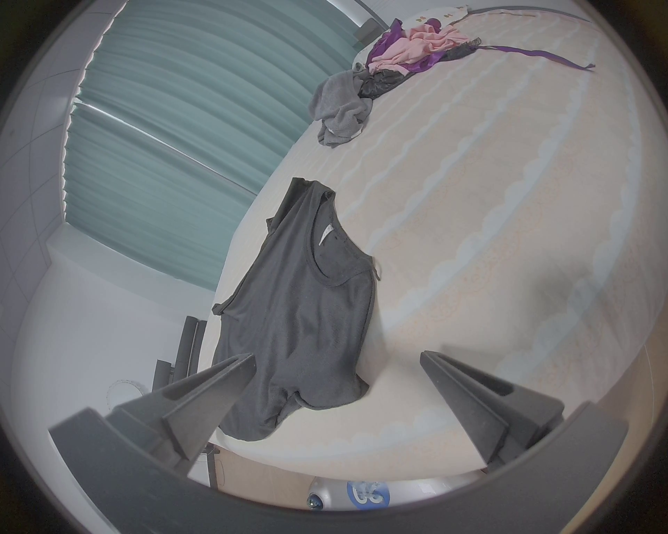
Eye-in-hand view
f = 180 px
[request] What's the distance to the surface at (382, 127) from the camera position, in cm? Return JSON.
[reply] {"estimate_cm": 26.2}
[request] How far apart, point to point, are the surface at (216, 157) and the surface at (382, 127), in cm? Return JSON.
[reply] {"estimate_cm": 161.8}
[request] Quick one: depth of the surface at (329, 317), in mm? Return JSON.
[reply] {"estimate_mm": 181}
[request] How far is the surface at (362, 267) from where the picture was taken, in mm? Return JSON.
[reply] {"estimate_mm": 174}
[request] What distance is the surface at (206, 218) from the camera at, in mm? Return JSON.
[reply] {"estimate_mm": 1590}
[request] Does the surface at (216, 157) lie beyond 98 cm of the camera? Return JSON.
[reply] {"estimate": true}
